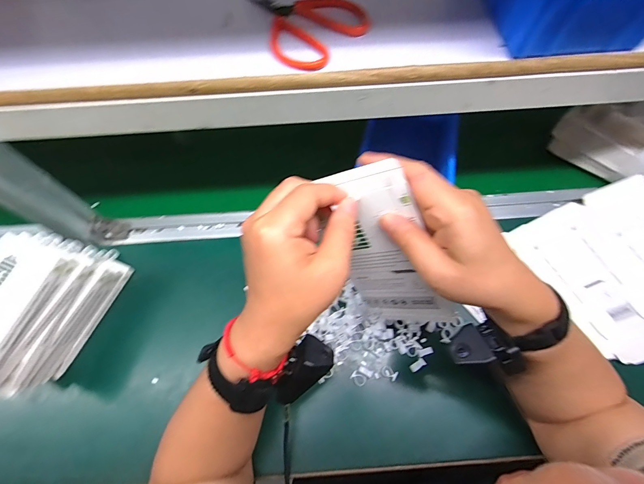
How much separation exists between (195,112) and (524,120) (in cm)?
53.7

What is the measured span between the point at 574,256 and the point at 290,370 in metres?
0.391

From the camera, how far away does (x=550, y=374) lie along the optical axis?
10.56 inches

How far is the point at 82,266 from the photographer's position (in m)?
0.358

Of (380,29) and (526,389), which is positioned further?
(380,29)

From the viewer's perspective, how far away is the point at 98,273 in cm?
38.1

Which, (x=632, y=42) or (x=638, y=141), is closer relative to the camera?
(x=632, y=42)

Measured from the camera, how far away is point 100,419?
1.385 feet

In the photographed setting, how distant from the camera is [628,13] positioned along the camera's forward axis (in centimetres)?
25.4

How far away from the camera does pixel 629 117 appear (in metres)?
0.434

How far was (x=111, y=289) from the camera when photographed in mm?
428

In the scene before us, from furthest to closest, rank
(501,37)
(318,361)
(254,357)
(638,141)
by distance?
(638,141) → (501,37) → (318,361) → (254,357)

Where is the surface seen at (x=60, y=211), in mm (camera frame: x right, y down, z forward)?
(-328, -38, 405)

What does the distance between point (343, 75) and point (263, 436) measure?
0.383 meters

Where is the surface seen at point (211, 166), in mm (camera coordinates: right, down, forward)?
(-222, -151, 648)

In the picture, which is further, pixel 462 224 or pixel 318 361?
pixel 318 361

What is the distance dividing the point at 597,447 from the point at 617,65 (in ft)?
1.111

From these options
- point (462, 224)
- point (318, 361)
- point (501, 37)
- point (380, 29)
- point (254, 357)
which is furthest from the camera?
point (380, 29)

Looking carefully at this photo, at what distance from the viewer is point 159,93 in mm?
292

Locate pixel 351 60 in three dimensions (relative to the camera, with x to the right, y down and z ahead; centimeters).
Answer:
(3.5, -21.6, 38.5)

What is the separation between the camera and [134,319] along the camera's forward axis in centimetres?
52.9

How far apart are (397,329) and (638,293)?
0.288 meters

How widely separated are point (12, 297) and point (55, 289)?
0.033 meters
